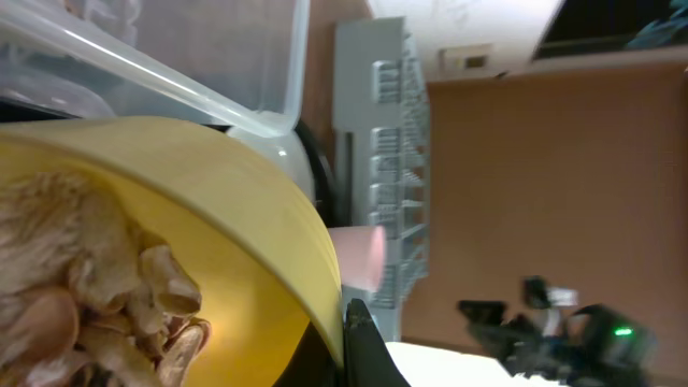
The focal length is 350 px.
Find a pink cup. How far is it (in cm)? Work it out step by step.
Pixel: (359, 241)
Opposite edges: (357, 226), (359, 288)
Size in pixels = √((359 − 357)² + (288 − 226)²) = 62 px
Physical size ≈ 6.8 cm
Distance from the camera = focal length × physical size / size in pixels = 350 × 6.8 / 62 = 38.4 cm
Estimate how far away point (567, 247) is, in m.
0.926
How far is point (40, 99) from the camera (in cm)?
14.0
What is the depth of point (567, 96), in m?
0.931
